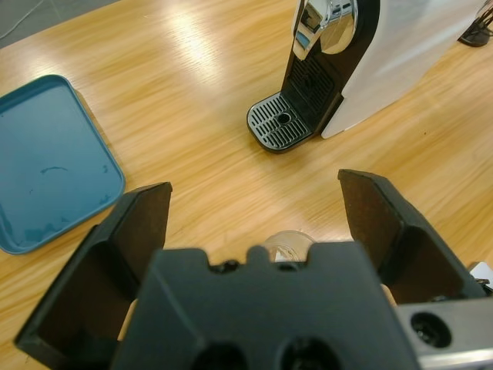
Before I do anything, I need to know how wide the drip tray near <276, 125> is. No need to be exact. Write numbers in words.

nine centimetres

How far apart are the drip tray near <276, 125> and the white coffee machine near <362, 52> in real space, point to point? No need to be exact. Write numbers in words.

fifteen centimetres

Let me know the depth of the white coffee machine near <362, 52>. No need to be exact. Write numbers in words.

twenty centimetres

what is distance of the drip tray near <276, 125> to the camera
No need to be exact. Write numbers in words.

thirty-three centimetres

